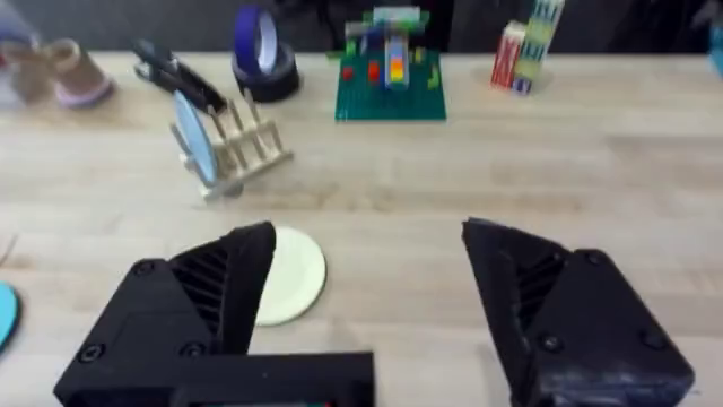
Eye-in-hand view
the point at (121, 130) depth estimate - 24 inches.
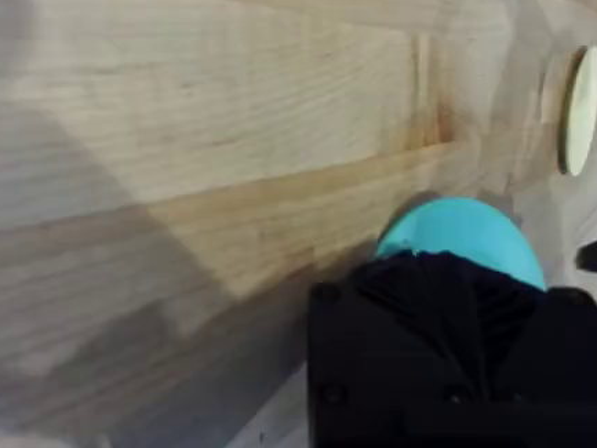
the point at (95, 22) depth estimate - 4 inches.
